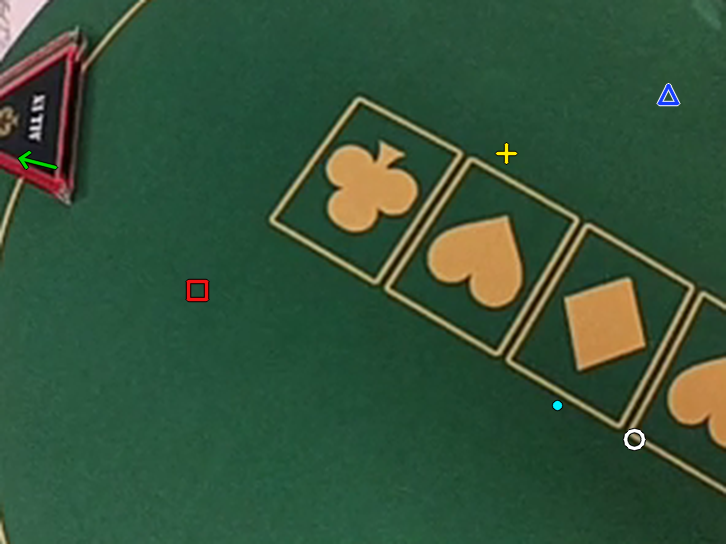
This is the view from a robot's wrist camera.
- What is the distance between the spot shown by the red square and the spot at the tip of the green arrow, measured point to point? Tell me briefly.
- About 9 centimeters, straight-line.
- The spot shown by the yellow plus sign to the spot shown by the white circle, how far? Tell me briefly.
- About 11 centimeters, straight-line.
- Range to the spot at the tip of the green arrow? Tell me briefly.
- I'd estimate 29 centimeters.
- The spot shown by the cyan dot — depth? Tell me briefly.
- 26 centimeters.
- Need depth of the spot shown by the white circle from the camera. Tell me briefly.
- Roughly 25 centimeters from the viewpoint.
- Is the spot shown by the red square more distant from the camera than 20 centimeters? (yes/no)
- Yes.
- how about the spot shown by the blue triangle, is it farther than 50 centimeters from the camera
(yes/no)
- No.
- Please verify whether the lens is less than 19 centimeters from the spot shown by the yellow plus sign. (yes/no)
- No.
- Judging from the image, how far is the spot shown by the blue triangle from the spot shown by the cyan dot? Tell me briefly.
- Roughly 12 centimeters.
